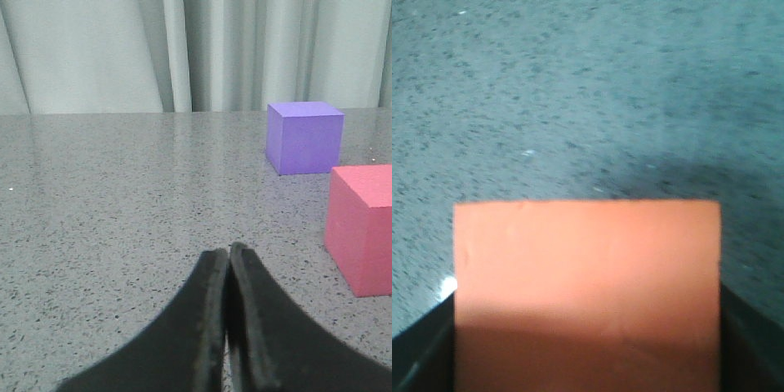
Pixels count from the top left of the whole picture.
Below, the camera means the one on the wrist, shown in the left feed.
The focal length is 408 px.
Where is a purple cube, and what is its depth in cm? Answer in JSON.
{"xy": [304, 136], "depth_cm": 39.3}
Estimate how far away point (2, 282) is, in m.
0.250
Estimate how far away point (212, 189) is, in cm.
37.5
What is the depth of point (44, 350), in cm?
20.1
